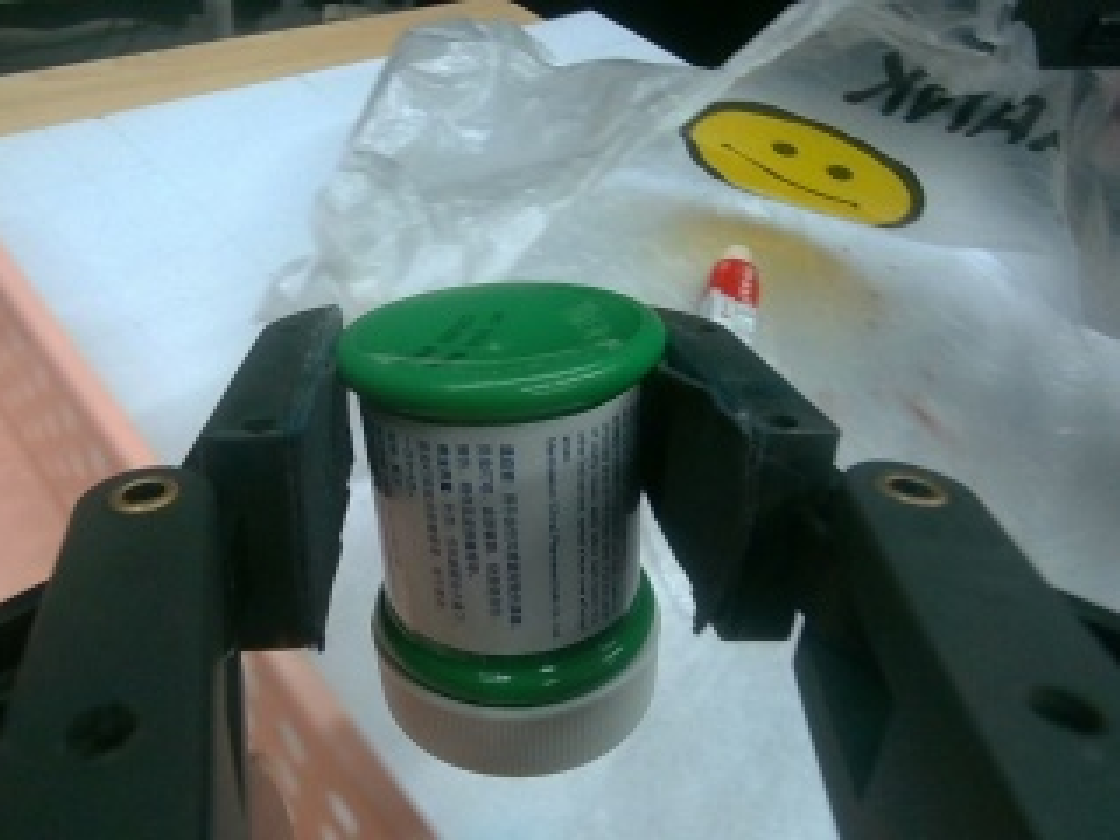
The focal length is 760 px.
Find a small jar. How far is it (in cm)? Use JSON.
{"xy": [495, 372], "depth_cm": 7.3}
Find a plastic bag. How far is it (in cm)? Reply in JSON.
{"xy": [978, 306], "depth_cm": 39.9}
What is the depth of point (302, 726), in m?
0.125
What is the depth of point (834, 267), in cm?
39.9
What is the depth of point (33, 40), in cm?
164.2
